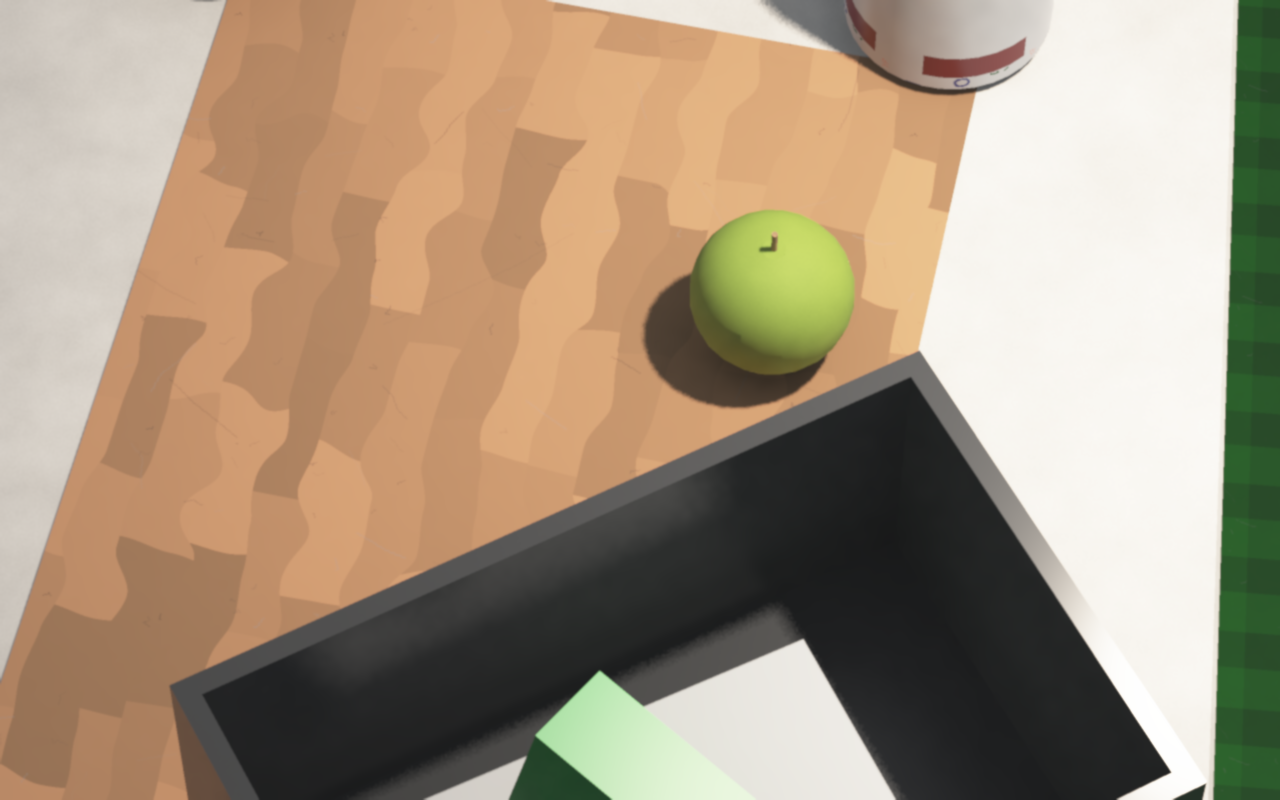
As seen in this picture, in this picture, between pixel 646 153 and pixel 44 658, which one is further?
pixel 646 153

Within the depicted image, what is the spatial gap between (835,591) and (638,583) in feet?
0.324

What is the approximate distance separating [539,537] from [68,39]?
387 millimetres

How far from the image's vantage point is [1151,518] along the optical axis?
184.0cm

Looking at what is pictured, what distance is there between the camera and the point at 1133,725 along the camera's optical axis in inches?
65.41

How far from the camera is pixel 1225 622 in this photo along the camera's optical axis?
2678mm

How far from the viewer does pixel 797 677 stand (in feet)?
5.787

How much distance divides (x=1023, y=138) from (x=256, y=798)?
18.90 inches

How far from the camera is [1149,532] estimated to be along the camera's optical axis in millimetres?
1836

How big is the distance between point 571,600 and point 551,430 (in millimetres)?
136

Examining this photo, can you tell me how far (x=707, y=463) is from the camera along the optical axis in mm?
1710

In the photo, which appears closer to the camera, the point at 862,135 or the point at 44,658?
the point at 44,658

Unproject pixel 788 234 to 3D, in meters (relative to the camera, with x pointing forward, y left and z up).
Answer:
(1.838, -0.057, 0.064)

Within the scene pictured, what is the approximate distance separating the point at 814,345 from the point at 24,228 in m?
0.325

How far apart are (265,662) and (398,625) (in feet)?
0.171

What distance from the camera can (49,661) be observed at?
1.803 metres

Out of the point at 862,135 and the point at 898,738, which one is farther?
the point at 862,135

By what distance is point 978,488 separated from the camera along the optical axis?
1712mm

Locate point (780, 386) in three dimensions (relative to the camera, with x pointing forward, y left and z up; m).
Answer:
(1.870, -0.055, 0.005)

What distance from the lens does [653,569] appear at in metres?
1.750

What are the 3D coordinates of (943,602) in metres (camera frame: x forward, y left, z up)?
(1.804, -0.115, -0.077)
